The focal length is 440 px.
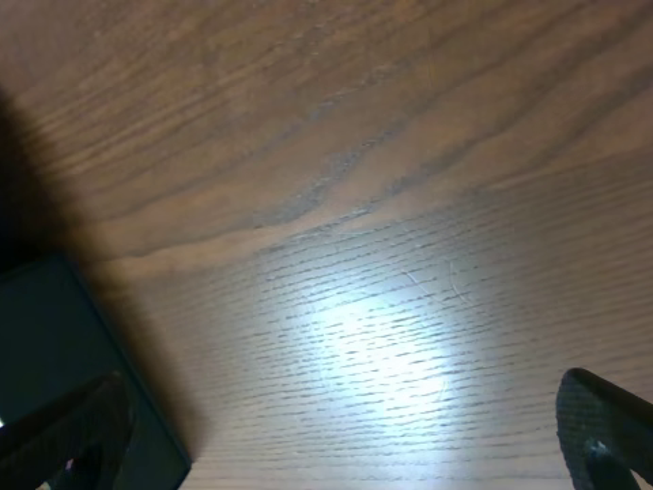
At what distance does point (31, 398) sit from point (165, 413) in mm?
93

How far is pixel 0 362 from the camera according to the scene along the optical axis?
0.23 meters

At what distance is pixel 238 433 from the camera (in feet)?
0.97

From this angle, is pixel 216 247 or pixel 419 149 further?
pixel 216 247

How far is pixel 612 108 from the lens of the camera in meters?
0.17

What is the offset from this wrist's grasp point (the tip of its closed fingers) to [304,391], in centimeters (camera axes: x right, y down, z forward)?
(-1.5, 5.4, 17.2)

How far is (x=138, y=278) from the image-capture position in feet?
0.90

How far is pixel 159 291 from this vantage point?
0.27 m

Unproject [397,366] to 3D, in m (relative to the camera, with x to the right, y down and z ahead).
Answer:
(0.039, 0.067, 0.241)

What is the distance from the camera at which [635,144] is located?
17.0 cm

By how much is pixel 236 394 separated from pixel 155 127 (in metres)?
0.17

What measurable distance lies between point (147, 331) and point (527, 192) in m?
0.24

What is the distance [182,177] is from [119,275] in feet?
0.28

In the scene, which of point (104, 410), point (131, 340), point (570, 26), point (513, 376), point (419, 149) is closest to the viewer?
point (104, 410)

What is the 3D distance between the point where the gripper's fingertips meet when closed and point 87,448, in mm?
49

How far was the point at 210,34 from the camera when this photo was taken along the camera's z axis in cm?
20.6

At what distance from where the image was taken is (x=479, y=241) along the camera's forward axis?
7.99 inches

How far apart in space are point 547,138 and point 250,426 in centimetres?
24.3

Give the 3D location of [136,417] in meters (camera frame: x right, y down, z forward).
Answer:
(-0.125, 0.113, 0.292)

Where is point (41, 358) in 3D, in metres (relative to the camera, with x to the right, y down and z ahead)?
(-0.159, 0.063, 0.248)

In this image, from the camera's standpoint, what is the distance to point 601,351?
0.669 feet

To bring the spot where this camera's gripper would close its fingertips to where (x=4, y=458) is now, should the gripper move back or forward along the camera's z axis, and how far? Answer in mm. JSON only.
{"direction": "back", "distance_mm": 28}

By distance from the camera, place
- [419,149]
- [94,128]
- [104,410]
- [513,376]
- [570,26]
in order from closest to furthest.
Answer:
[104,410]
[570,26]
[419,149]
[513,376]
[94,128]

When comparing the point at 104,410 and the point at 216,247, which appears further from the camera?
the point at 216,247

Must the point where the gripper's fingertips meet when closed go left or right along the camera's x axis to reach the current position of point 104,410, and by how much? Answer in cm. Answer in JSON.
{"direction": "left", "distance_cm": 4.7}

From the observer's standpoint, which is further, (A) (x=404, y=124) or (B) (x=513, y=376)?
(B) (x=513, y=376)

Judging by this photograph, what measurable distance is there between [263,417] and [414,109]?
0.21m
